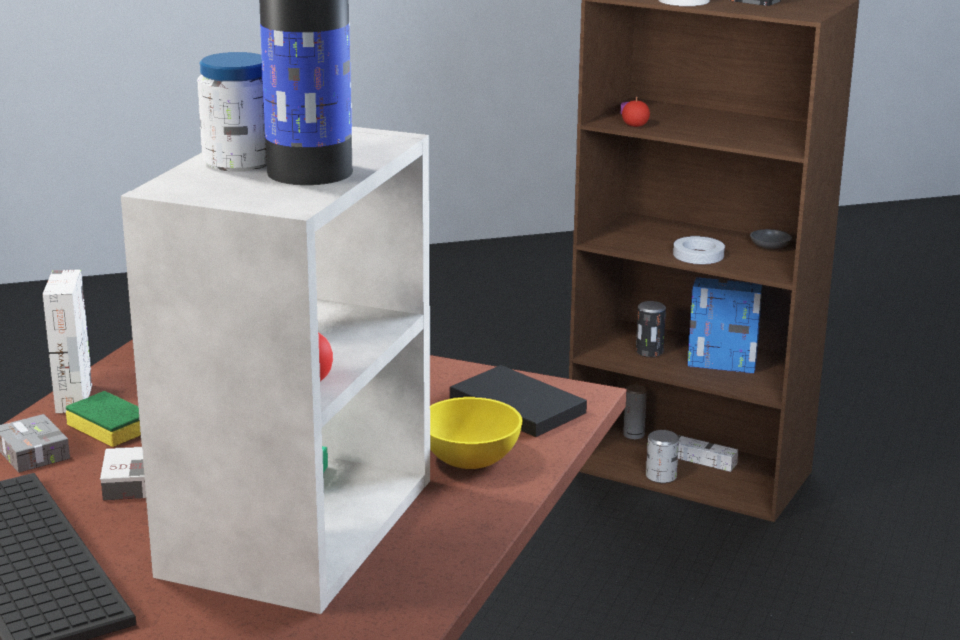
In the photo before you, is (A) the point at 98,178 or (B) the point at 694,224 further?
(A) the point at 98,178

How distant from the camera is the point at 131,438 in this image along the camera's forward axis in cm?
201.0

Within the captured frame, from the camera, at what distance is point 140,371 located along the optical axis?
161.3 centimetres

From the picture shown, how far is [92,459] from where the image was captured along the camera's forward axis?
1.96 metres

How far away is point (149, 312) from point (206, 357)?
74mm

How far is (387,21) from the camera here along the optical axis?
196.51 inches

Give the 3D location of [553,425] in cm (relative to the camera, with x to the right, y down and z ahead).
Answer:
(9.6, 13.8, 204.6)

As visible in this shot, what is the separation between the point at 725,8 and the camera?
3297 millimetres

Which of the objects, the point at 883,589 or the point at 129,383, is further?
the point at 883,589

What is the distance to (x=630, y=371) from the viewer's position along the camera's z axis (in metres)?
3.67

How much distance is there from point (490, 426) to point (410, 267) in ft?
0.98

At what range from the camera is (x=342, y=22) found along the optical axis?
1.54 m

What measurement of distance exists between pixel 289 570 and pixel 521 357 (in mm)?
2842

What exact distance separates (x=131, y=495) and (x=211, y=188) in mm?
477

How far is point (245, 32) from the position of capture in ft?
15.99

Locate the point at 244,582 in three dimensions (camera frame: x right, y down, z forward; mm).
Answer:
(-250, 279, 1668)

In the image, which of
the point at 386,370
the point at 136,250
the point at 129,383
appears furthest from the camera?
the point at 129,383
